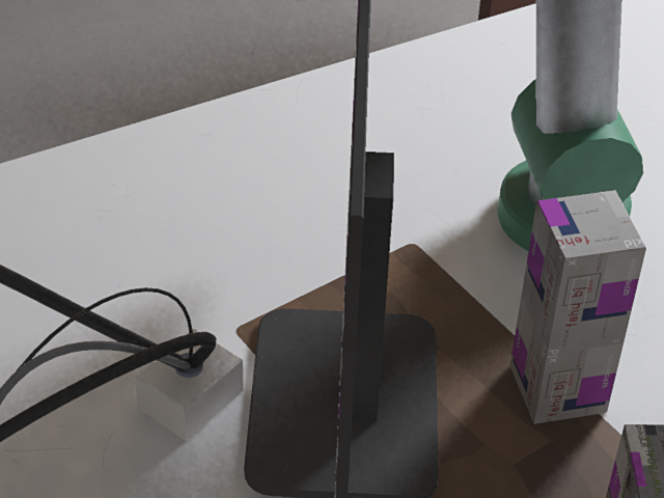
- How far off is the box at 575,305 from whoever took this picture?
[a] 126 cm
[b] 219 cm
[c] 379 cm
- a
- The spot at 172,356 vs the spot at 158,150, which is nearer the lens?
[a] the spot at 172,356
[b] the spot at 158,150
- a
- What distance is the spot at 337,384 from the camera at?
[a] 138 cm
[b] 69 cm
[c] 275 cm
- a
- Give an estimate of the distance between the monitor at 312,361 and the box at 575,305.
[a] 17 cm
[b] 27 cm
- b
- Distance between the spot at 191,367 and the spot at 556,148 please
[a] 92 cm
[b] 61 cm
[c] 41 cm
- c
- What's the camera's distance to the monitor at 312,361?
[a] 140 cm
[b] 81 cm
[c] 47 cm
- a
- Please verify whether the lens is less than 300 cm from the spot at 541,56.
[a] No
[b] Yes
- b
